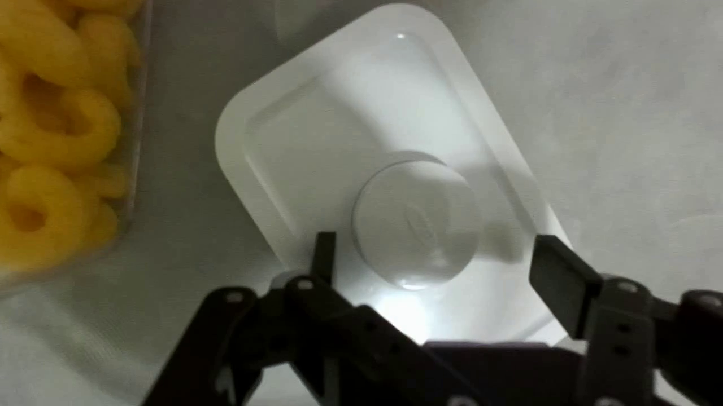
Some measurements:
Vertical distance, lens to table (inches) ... 7.8
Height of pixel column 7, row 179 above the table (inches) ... 1.9
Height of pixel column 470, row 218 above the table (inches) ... 1.8
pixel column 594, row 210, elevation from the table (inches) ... 0.0
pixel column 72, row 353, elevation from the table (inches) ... 0.0
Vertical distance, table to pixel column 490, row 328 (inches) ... 1.2
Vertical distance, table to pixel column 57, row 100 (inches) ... 1.5
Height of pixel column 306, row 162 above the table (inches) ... 1.4
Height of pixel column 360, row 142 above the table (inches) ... 1.4
